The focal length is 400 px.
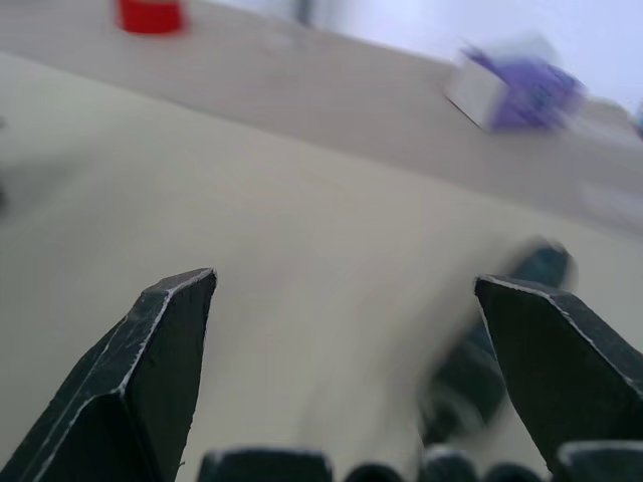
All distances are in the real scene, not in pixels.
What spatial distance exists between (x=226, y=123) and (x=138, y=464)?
0.375 meters

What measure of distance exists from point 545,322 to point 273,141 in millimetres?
338

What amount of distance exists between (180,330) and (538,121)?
53.6 centimetres

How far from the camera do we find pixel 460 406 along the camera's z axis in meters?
0.184

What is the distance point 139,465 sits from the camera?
0.203ft

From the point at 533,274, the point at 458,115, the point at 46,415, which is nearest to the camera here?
the point at 46,415

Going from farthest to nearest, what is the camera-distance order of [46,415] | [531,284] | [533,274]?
1. [533,274]
2. [531,284]
3. [46,415]

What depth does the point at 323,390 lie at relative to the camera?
0.678ft

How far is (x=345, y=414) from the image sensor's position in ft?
0.654

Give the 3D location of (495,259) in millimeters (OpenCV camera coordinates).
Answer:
(130, 13, 298)

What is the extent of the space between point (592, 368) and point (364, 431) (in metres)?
0.151

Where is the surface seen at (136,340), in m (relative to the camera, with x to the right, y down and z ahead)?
(-0.031, 0.016, 0.064)

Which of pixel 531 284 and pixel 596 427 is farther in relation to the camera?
pixel 531 284

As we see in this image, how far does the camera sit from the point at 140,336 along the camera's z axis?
65 millimetres

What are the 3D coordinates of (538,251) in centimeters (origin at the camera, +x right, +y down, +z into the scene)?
(15.0, 0.6, 27.5)

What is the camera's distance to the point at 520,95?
17.90 inches

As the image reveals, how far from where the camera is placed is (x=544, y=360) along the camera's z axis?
76 millimetres

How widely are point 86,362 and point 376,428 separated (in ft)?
0.547

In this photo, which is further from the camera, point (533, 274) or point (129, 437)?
point (533, 274)

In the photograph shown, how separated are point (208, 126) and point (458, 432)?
1.111 ft

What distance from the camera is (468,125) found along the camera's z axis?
1.571 ft

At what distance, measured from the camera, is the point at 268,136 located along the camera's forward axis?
388mm
